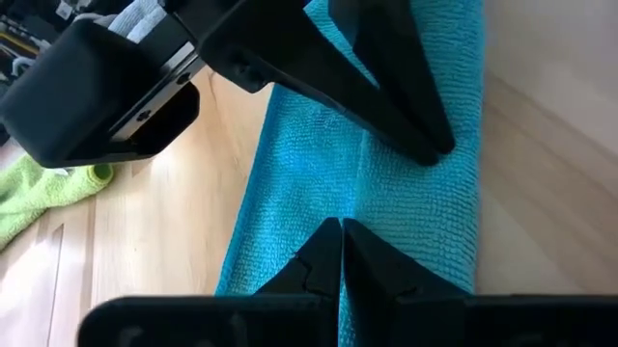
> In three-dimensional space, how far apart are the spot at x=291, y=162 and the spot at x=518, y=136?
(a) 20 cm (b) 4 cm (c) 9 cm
(c) 9 cm
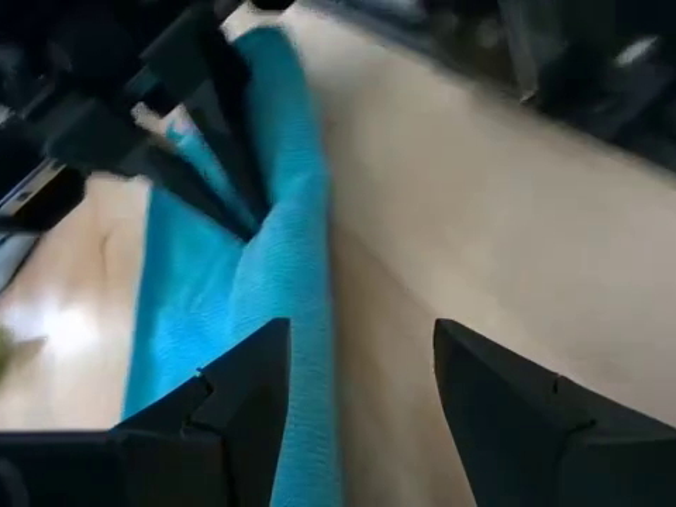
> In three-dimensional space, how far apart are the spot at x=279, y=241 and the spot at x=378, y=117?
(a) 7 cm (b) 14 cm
(a) 7 cm
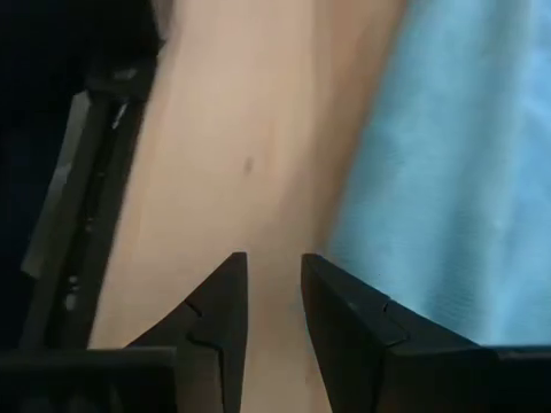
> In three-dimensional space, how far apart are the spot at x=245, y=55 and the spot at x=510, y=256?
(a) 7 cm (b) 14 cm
(b) 14 cm
